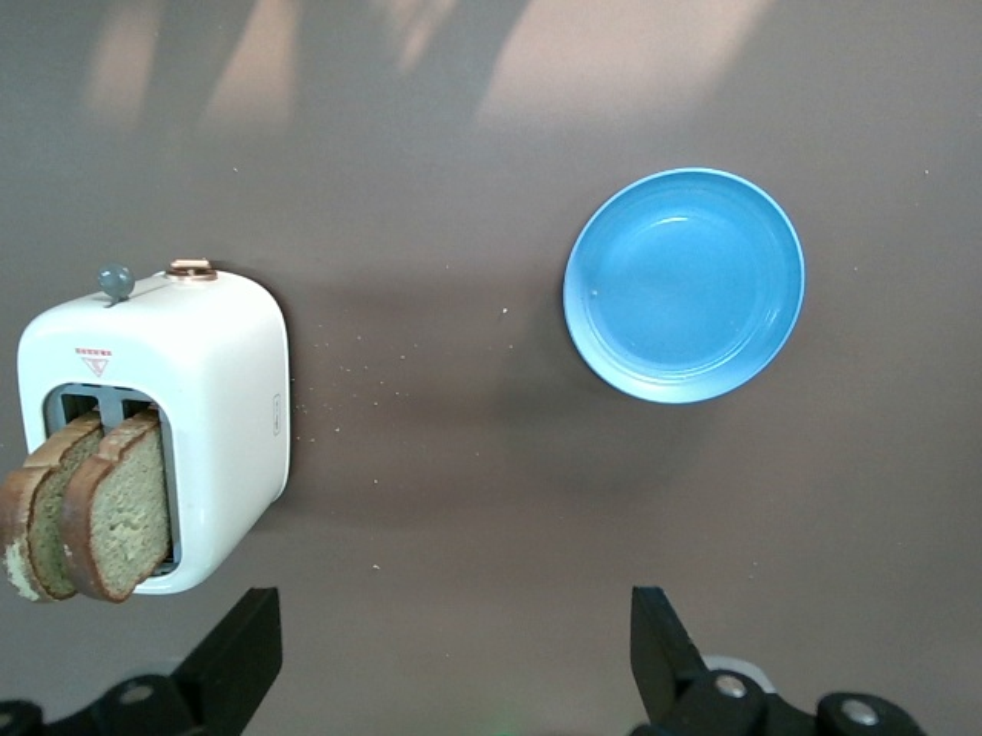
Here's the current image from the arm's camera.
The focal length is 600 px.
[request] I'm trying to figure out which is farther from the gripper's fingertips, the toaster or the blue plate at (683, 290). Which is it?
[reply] the blue plate
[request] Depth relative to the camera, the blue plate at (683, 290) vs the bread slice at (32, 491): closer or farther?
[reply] farther
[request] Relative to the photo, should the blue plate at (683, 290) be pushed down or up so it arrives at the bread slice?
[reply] down
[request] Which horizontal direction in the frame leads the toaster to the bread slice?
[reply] left
